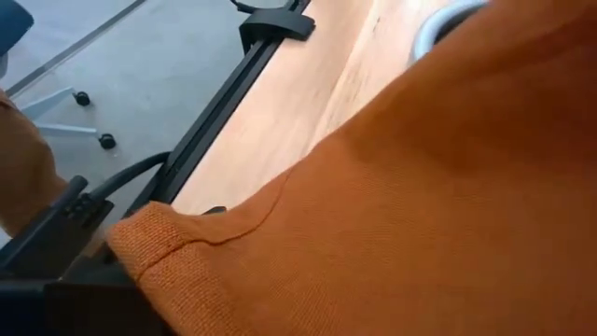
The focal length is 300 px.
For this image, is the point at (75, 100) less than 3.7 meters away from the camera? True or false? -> true
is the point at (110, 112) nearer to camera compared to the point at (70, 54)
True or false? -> true
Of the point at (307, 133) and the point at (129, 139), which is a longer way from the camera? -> point at (129, 139)
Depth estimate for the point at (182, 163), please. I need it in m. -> 0.2
